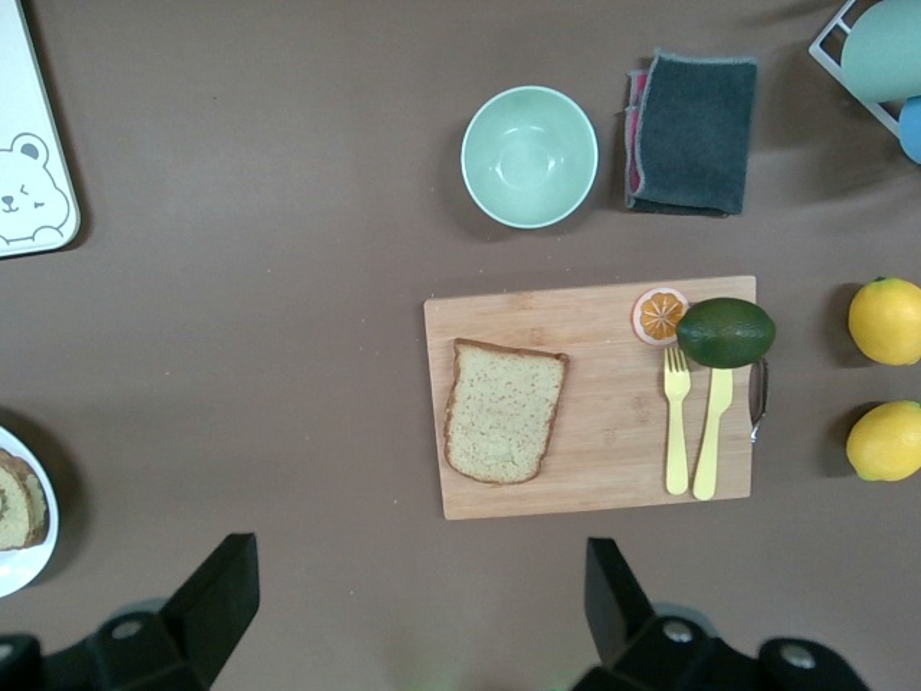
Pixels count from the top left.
Hey, are your fingertips off to the right of the orange slice near (659, 308)? Answer: No.
Should the gripper move down or up in the image if it needs to close in on the orange slice near (659, 308)? Answer: up
To head to the green bowl near (528, 151), should the orange slice near (659, 308) move down or up in the image? Answer: up
